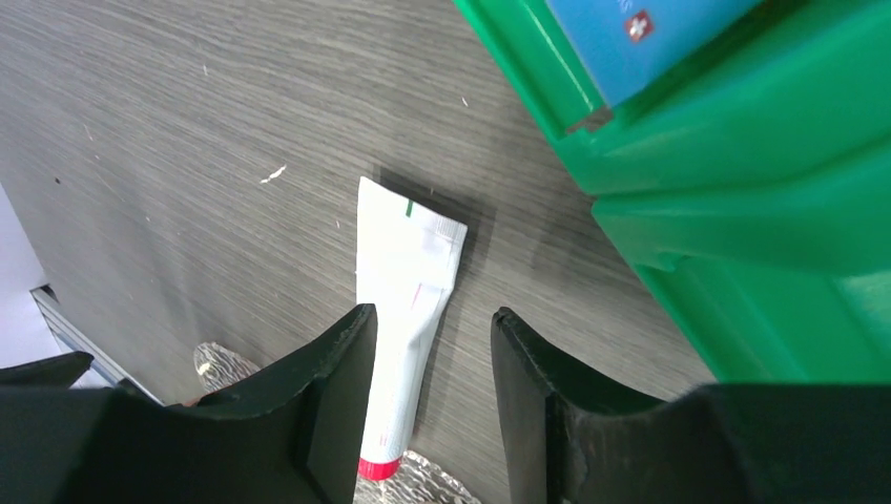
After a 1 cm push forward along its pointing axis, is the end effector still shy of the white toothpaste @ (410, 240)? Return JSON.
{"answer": true}
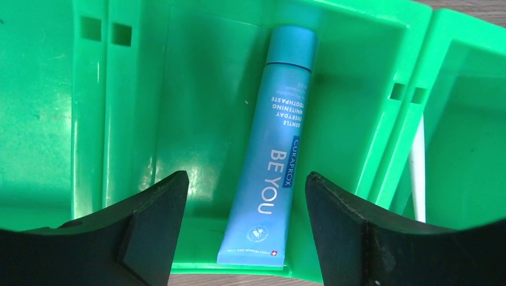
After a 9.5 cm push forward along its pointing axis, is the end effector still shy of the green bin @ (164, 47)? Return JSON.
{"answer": false}
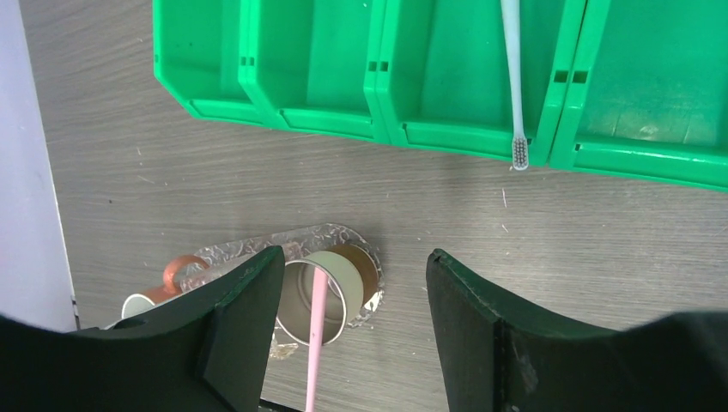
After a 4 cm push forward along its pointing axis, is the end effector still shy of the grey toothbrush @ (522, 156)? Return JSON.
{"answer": true}
